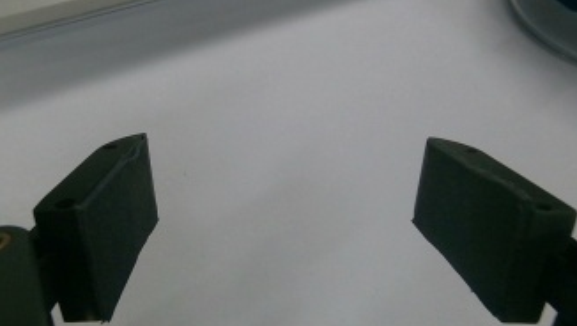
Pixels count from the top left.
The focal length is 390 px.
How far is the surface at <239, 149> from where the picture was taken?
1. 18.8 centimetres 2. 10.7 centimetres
1
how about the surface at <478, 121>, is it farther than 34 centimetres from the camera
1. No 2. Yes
1
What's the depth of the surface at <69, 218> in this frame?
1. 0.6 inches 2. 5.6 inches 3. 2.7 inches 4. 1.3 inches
3
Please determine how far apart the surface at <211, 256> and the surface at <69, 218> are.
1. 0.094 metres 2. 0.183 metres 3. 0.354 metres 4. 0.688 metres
1
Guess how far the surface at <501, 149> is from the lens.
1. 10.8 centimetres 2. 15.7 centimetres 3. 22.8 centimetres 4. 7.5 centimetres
3
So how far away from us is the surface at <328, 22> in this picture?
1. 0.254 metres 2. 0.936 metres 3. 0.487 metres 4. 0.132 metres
1
